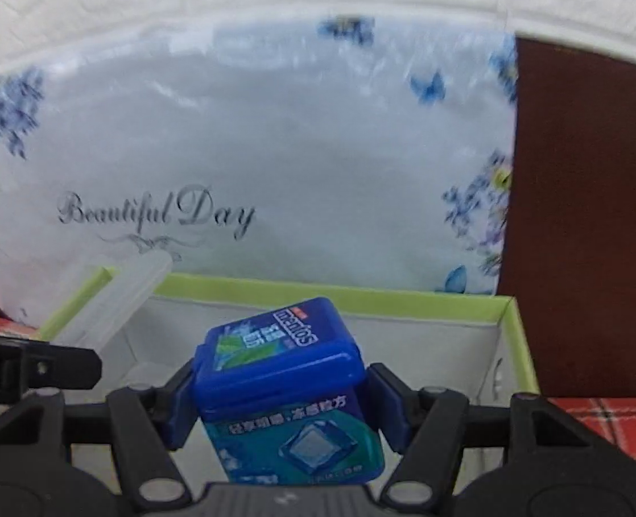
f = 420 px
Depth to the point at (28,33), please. That's 25.4 centimeters.
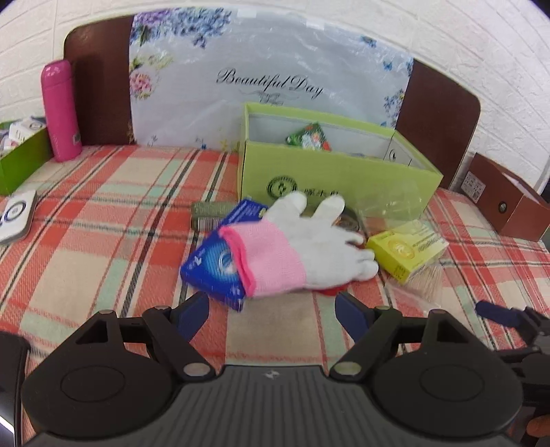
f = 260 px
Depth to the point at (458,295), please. That's 26.1 centimeters.
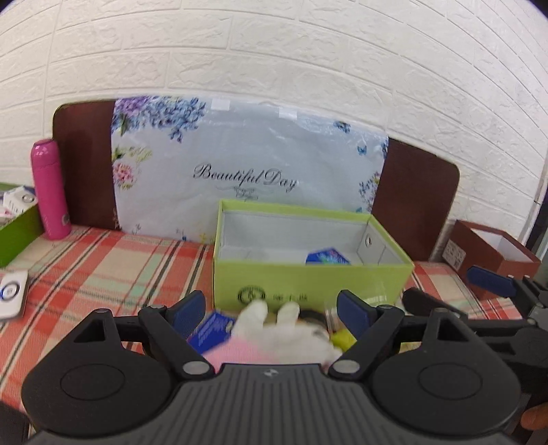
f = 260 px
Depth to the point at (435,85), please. That's 36.3 centimeters.
